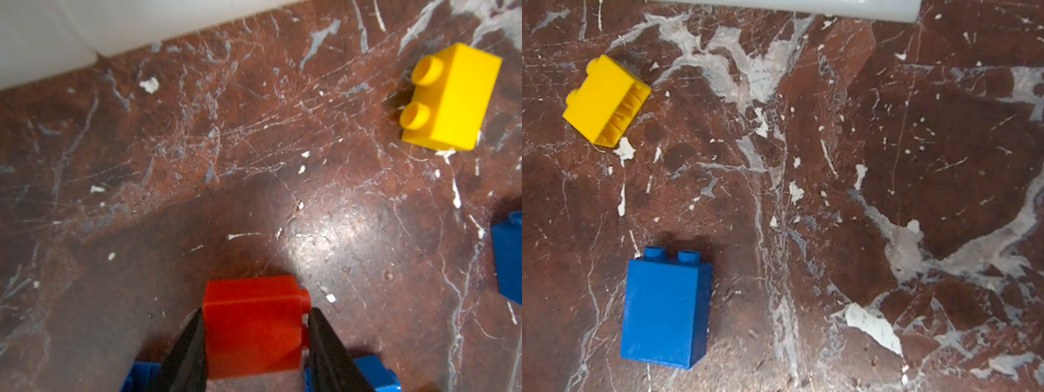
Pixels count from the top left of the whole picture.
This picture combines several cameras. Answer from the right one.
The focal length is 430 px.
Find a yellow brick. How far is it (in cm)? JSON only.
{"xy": [606, 100], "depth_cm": 18.4}
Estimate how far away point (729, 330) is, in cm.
18.7
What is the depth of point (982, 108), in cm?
17.3
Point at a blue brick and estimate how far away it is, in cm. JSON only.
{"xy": [667, 309], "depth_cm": 17.6}
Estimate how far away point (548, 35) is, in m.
0.208
